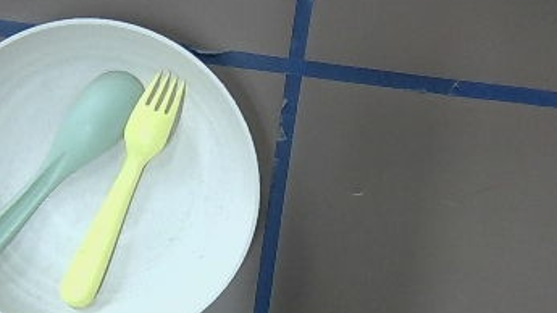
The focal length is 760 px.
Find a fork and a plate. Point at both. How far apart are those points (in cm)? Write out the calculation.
Fork: pixel (120, 197), depth: about 46.1 cm
Plate: pixel (194, 213), depth: about 47.4 cm
Gap in the image plane: about 4.5 cm
Depth gap = 47.4 - 46.1 = 1.3 cm
Straight-line distance = sqrt(gap in the image plane^2 + depth gap^2) = sqrt(4.5^2 + 1.3^2) = 4.7 cm
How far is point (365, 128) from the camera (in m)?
0.467
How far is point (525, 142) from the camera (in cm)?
46.9
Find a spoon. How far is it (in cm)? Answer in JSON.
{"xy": [55, 165], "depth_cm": 45.5}
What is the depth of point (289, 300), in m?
0.489
